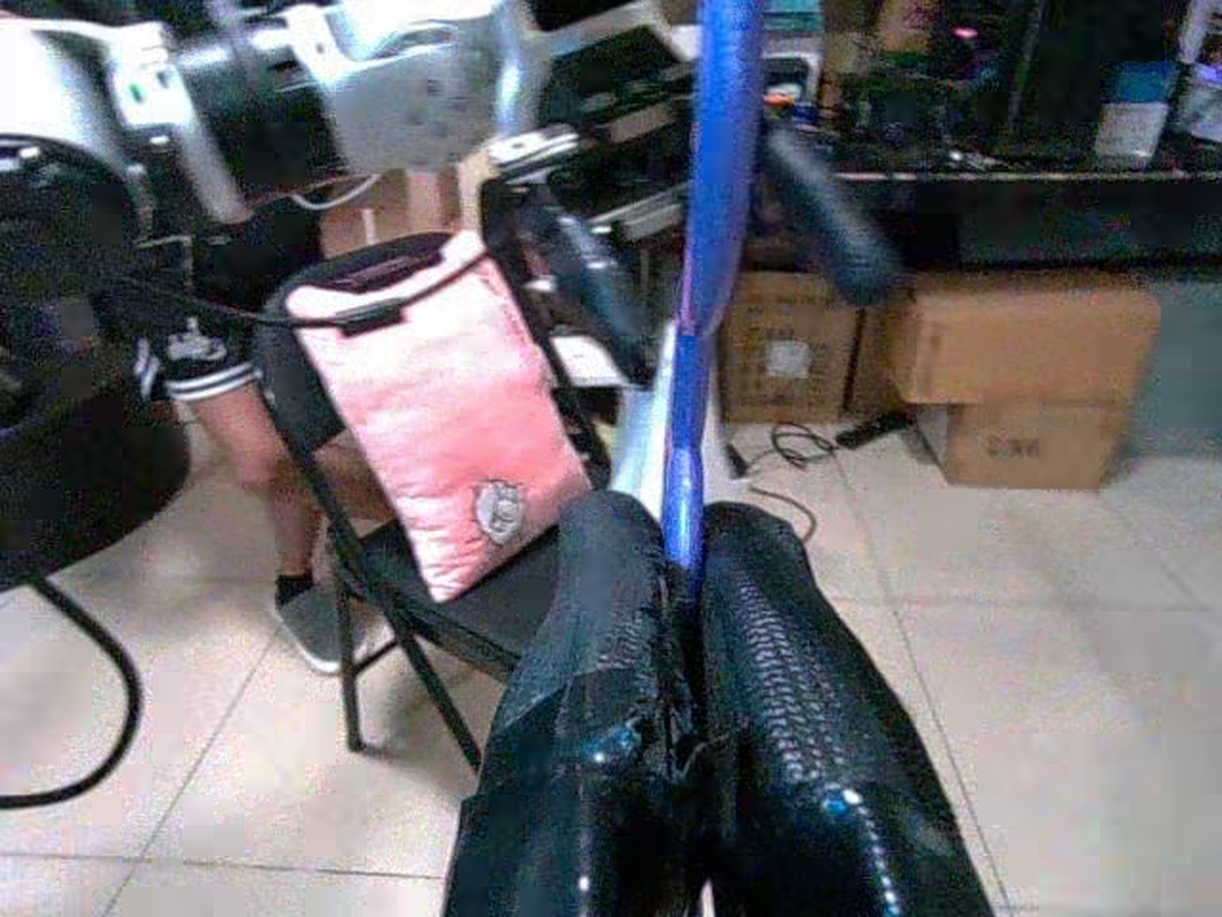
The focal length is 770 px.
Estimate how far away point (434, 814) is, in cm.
103.5
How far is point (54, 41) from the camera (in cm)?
23.8
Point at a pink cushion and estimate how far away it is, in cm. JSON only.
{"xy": [443, 392], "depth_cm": 86.2}
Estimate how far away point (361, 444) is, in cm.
86.1
